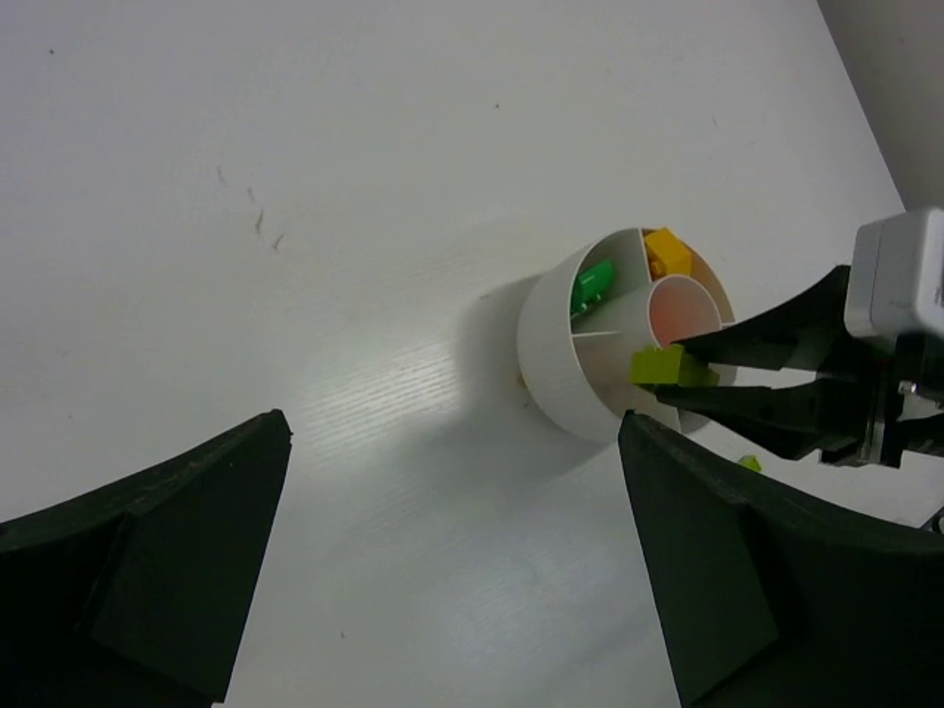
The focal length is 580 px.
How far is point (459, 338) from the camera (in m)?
0.434
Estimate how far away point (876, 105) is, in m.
0.767
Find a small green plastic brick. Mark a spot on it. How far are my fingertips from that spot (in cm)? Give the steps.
Where the fingertips would meet: pixel (451, 426), depth ≈ 14.9 cm
Small green plastic brick: pixel (657, 368), depth ≈ 33.5 cm
Forward = object depth - fingertip depth = 33.5 - 14.9 = 18.6 cm
Right of the fingertips ≈ 11.1 cm
Down from the fingertips ≈ -1.1 cm
Straight-line distance = √(forward² + right² + down²) = √(18.6² + 11.1² + (-1.1)²) = 21.7 cm
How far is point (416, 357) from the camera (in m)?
0.417
